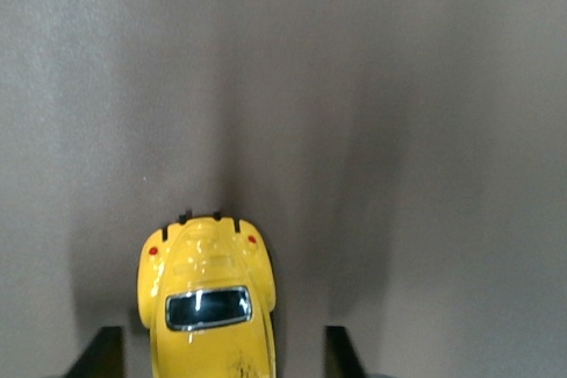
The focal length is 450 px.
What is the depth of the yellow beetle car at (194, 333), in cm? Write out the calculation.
Real size ≈ 3.9 cm
Edges: (150, 337), (271, 328)
Apparent size = √((271 − 150)² + (337 − 328)²) = 121 px
Depth = focal length × real size ÷ apparent size = 450 × 3.9 ÷ 121 = 14.5 cm
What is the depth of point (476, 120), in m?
0.162
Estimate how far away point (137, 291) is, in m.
0.147
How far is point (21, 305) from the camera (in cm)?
15.8
